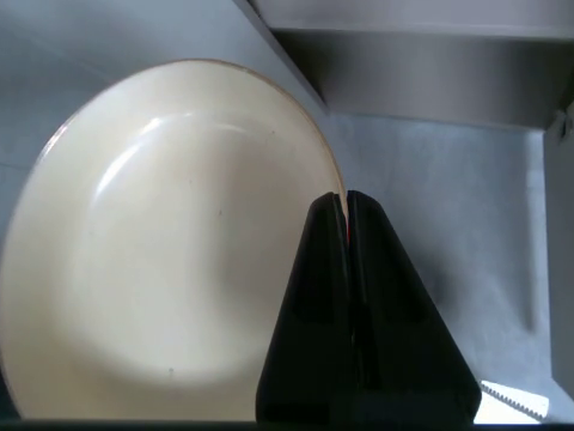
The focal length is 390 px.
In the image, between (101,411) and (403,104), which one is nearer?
(101,411)

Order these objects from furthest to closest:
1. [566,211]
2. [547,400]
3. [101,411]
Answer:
[547,400] > [566,211] > [101,411]

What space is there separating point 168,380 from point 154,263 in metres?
0.051

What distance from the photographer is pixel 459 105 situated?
0.672 m

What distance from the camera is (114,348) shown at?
178mm

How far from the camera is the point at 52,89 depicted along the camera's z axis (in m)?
0.711

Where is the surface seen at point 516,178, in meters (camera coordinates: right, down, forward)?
(0.453, -0.072, 0.738)

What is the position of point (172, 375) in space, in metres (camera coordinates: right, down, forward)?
(-0.049, 0.069, 0.172)

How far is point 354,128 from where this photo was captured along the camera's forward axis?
86.0cm

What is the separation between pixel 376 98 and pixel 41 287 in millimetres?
679

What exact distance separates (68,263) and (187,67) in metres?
0.103

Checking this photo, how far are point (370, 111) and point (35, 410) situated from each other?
77.2cm

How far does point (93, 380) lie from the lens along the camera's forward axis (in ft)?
0.557

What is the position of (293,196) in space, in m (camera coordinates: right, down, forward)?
(0.003, -0.008, 0.161)

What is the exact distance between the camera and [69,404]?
0.530 feet

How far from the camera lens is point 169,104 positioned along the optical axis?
0.181 meters

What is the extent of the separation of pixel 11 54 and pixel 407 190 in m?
0.734

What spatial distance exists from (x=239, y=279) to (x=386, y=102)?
26.05 inches

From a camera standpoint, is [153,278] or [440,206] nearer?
[153,278]

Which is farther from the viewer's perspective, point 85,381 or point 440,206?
point 440,206

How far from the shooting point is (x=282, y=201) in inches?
6.47

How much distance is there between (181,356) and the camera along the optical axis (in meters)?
0.174

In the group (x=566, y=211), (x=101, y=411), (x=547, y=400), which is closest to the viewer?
(x=101, y=411)
